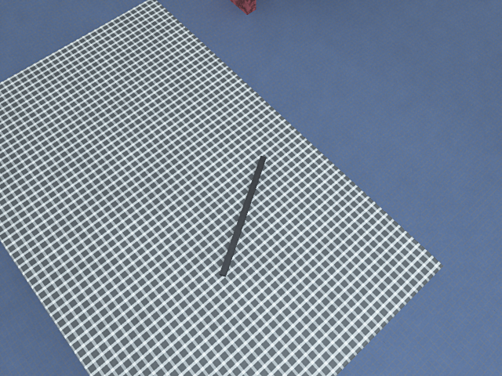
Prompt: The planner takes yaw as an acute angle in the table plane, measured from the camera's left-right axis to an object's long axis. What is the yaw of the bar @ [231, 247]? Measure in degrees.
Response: 73

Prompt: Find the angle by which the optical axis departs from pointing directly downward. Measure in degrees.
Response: 26

